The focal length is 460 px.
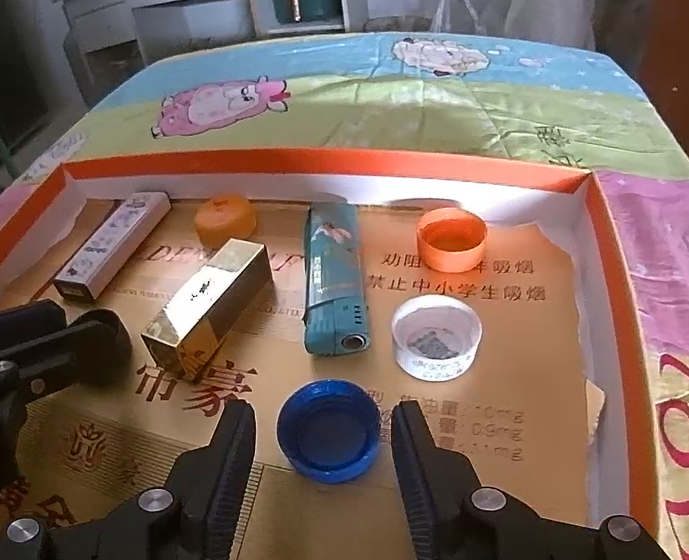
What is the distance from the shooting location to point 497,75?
338mm

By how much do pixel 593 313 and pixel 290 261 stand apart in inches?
4.96

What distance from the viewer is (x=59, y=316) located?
158mm

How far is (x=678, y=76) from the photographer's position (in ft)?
1.835

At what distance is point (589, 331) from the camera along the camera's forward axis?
0.500ft

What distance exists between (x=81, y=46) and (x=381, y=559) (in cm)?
210.1

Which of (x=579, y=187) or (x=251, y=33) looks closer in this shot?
(x=579, y=187)

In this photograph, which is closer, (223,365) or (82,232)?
(223,365)

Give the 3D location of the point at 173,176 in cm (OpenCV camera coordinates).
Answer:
(-9.3, -5.7, 23.2)

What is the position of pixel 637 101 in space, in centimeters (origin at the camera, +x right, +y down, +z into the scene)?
(24.7, -15.1, 30.5)

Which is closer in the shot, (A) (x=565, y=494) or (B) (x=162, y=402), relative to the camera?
(A) (x=565, y=494)

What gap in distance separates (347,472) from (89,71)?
212.7 centimetres

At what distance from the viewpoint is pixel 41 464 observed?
13.6 cm

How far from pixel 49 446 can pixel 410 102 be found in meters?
0.296

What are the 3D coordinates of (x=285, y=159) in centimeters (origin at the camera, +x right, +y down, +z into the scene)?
(-2.8, -5.8, 21.2)

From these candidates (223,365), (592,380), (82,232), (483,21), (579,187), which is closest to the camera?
(592,380)

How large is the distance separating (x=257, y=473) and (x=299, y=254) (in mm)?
98

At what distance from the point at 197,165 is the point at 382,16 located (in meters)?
1.797

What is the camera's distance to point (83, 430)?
14.5 cm

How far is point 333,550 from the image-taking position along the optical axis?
0.115m

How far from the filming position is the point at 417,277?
0.183 meters

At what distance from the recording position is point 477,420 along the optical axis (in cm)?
13.7

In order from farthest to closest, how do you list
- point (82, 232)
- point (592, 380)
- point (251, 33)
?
1. point (251, 33)
2. point (82, 232)
3. point (592, 380)
